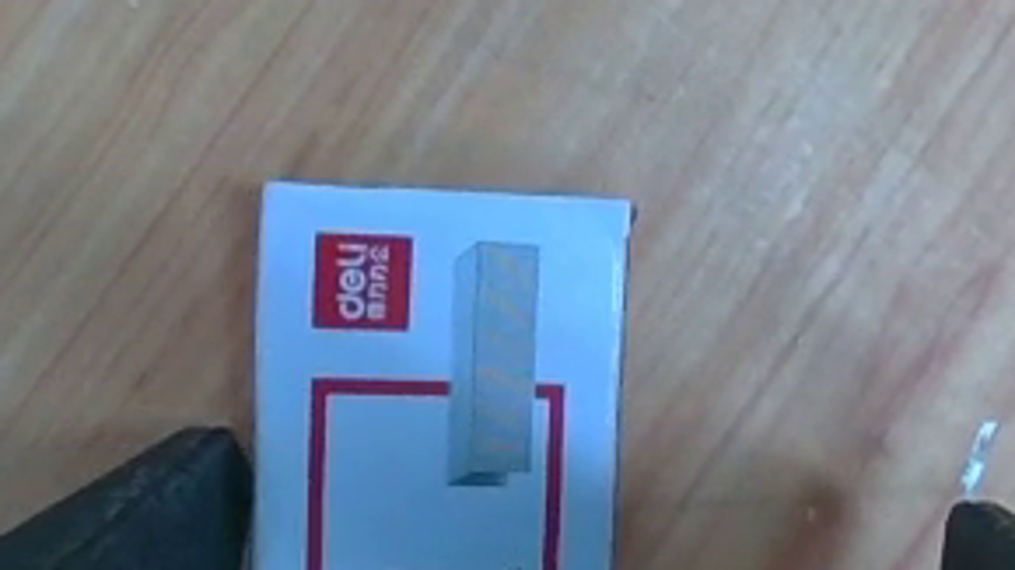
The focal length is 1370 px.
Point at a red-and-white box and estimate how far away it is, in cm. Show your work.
Location: (439, 330)
Edge pixels: (255, 500), (612, 519)
Size in pixels = √((612 - 255)² + (519 - 500)²) = 358 px
Real size ≈ 3.9 cm
Depth = focal length × real size / size in pixels = 1370 × 3.9 / 358 = 14.9 cm
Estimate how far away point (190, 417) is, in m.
0.151
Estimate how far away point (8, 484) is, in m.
0.149
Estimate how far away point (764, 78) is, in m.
0.160
